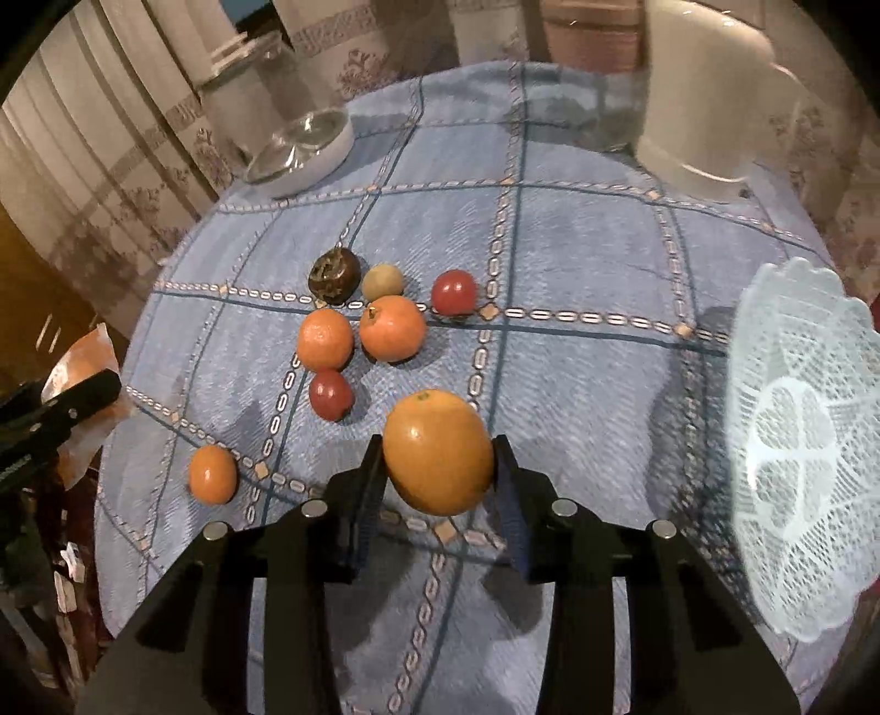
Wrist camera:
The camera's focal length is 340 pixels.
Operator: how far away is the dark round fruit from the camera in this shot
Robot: 22.8cm
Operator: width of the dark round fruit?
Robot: 4.2cm
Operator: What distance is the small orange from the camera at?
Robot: 17.6cm
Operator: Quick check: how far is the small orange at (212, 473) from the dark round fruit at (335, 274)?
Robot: 16.2cm
